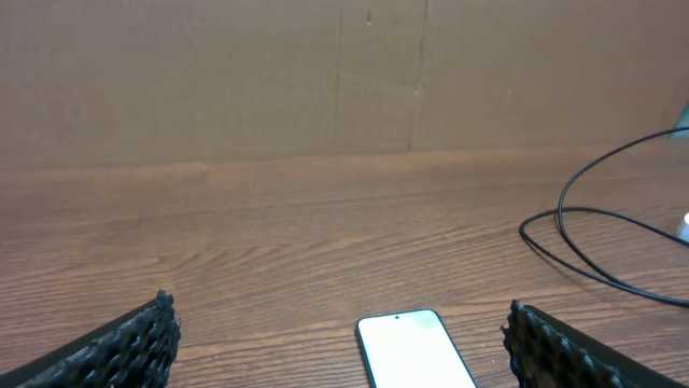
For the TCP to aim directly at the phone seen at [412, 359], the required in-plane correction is 0.053m to the right and 0.162m down.
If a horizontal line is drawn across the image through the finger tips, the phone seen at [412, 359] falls below it.
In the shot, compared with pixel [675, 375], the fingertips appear higher.
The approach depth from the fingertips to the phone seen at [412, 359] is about 0.116m.
